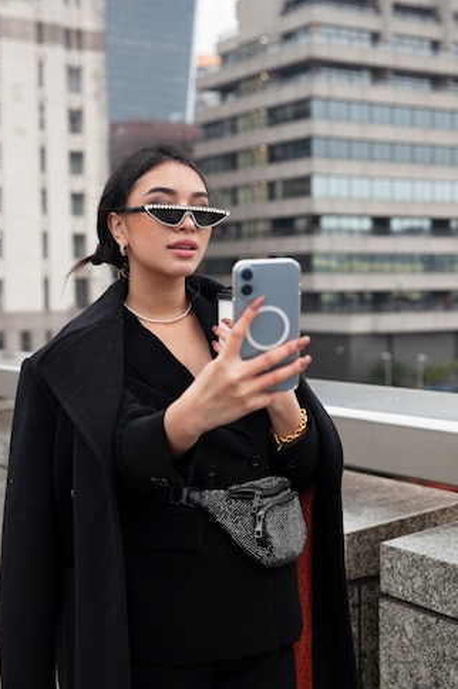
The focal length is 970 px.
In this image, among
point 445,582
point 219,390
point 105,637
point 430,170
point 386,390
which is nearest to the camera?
point 219,390

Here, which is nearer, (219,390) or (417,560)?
(219,390)

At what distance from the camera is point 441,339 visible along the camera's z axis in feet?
246

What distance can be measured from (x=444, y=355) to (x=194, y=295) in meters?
78.2

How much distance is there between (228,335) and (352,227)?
7593 centimetres

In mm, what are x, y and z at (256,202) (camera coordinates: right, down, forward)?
(2157, -11008, 75612)

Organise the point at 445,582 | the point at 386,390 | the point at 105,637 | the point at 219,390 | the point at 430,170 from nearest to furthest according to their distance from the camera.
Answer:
the point at 219,390 → the point at 105,637 → the point at 445,582 → the point at 386,390 → the point at 430,170

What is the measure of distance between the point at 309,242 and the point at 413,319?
9751 mm

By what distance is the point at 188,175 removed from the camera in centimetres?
200

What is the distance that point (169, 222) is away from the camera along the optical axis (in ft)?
6.42

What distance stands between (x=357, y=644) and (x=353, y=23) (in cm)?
7566

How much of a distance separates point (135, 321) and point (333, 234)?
73241 millimetres

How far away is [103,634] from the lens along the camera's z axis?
1.91 meters

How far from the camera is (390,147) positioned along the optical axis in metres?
79.2

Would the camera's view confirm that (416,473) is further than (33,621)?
Yes

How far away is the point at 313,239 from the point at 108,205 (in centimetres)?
7268

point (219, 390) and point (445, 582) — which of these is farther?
point (445, 582)

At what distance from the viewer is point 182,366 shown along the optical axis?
2.01m

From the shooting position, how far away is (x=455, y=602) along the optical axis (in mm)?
2416

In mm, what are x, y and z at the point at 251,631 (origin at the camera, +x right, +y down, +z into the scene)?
(44, 571, 1961)

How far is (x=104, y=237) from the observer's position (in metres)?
2.13

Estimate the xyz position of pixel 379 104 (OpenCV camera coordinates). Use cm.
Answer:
(1227, -1959, 7948)

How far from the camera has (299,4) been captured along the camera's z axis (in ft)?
236
